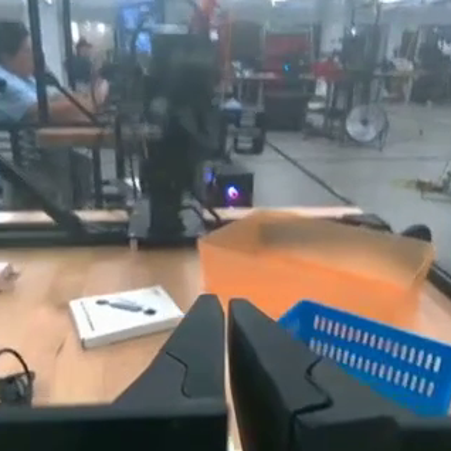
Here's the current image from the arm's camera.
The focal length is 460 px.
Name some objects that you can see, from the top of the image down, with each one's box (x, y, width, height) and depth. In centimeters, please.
fan: [345, 104, 44, 39]; 408.8 cm
orange box: [199, 213, 235, 116]; 68.6 cm
white box: [69, 286, 114, 63]; 51.1 cm

